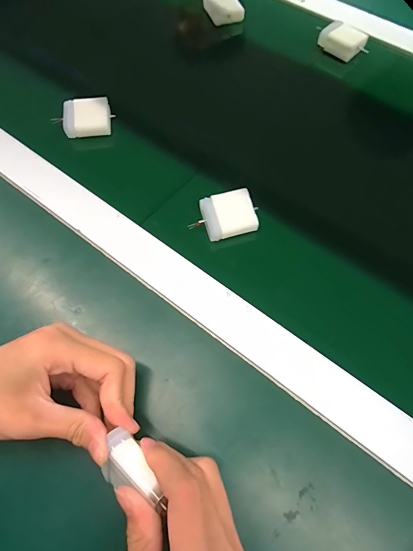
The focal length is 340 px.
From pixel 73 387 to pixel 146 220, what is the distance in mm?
166

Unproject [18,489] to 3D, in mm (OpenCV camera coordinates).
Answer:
(-134, 153, 244)

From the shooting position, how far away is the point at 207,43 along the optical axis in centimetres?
98.2

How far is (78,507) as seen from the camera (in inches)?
9.43

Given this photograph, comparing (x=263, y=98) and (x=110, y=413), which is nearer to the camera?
(x=110, y=413)

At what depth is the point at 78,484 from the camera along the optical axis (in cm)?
24.5

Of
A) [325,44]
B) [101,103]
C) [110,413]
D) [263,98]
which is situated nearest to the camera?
[110,413]

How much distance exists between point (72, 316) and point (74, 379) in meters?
0.060

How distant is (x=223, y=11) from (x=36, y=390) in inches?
19.75

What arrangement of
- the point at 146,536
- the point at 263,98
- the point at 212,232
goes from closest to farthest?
the point at 146,536 → the point at 212,232 → the point at 263,98

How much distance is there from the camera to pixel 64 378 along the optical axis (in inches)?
10.11

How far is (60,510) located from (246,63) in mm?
1139

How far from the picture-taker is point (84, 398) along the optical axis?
0.257m

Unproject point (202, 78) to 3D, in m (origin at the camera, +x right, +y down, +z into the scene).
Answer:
(-0.013, -0.612, 1.062)

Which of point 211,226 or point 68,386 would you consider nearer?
point 68,386

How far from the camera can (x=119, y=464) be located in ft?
0.681

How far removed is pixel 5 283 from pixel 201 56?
3.182ft

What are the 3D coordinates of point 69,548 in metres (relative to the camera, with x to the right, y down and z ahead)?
(-0.093, 0.184, 0.231)

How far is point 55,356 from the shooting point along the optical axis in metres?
0.212

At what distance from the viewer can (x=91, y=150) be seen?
39.5 centimetres

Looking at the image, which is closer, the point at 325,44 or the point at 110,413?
the point at 110,413

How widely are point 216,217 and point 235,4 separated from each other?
13.21 inches

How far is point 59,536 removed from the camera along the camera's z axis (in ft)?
0.766
